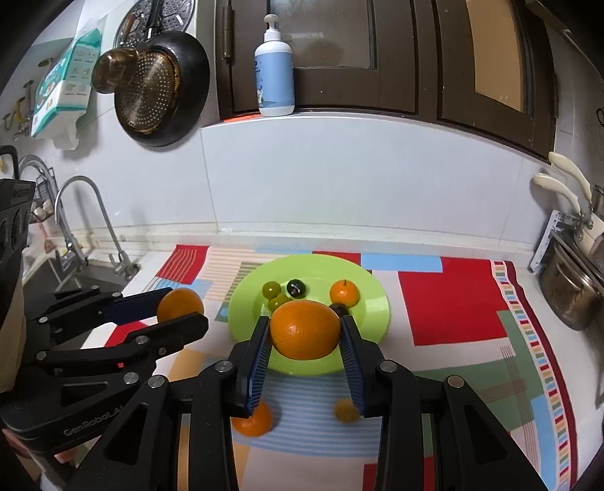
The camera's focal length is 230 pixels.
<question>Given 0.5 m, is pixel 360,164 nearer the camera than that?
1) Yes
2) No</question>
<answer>1)</answer>
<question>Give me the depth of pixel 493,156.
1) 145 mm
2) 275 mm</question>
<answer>2)</answer>
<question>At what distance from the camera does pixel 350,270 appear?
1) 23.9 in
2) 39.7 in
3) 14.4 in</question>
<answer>3)</answer>
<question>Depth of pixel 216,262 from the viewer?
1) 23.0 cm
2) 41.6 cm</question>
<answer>2)</answer>
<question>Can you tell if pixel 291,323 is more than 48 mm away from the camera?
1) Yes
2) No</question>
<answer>1)</answer>
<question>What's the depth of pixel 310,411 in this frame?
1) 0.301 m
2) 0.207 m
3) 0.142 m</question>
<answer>2)</answer>
